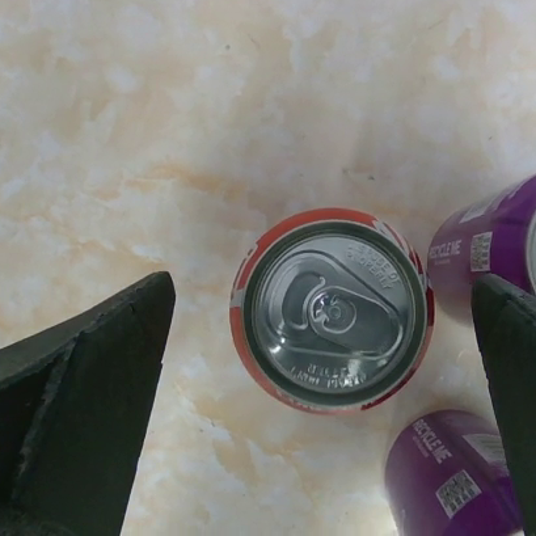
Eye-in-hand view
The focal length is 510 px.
Input: Could you work out how far sideways the hand needs to shift to line up with the purple can at (448, 482)?
A. 4.4 cm to the right
B. 4.4 cm to the left
Output: A
Input: Give the straight-line distance between the red drink can at (332, 307) and the tool tip.
Output: 0.8 cm
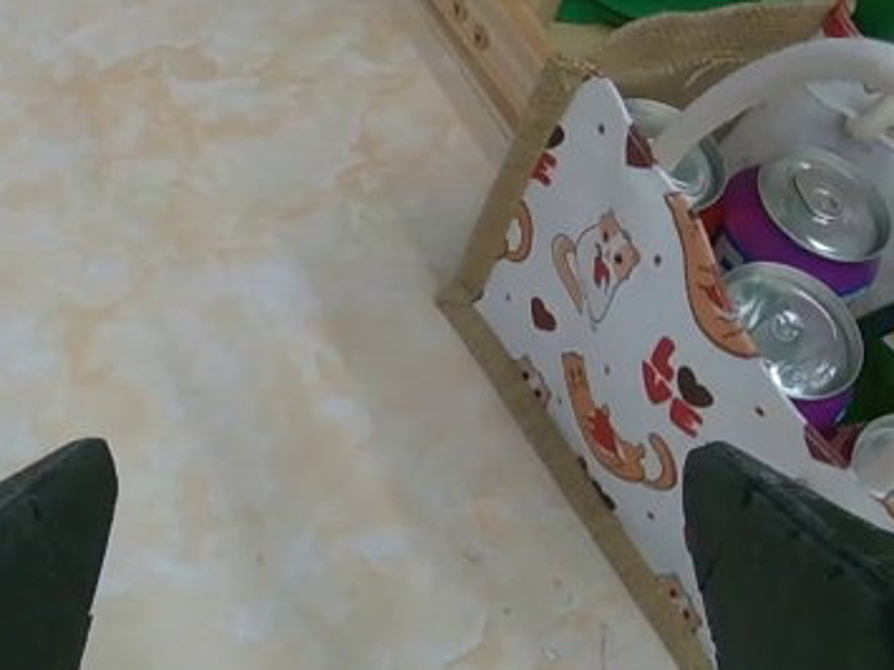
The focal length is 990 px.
Input: Could you work out how far sideways the hand needs to shift to line up with the purple can at (802, 212)?
A. 14.7 cm to the left
B. 14.7 cm to the right
Output: B
